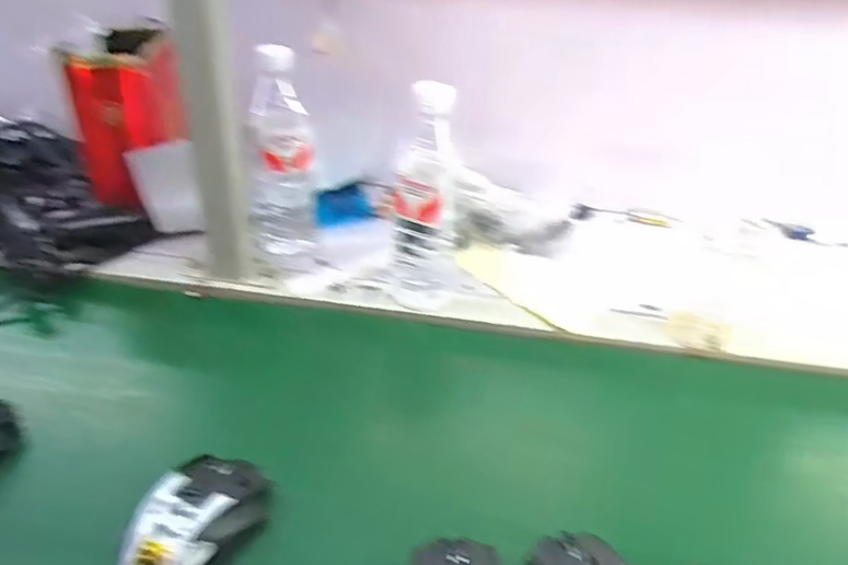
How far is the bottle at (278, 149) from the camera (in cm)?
74.3
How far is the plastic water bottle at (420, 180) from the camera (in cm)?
66.4
